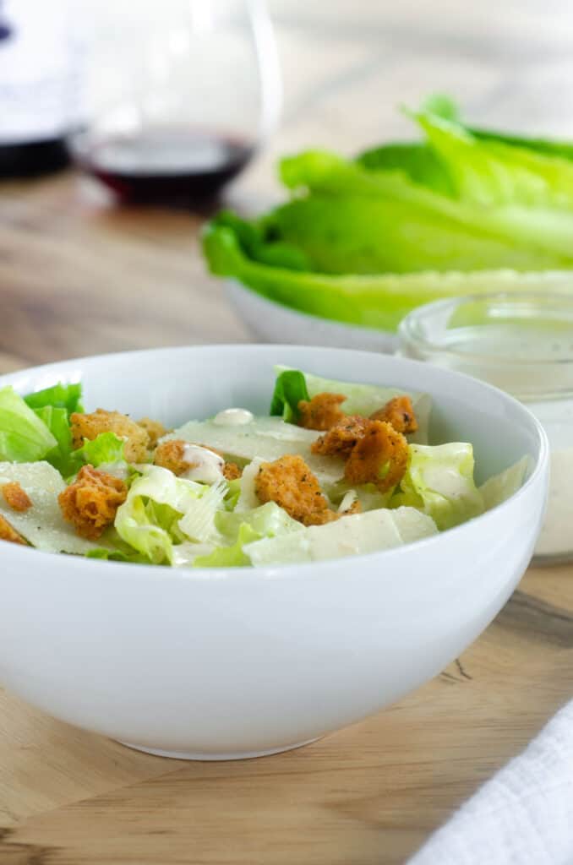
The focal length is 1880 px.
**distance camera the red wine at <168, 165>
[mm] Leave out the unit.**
953

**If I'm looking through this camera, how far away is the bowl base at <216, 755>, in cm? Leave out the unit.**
47.9

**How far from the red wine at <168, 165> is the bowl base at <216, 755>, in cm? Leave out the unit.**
52.4

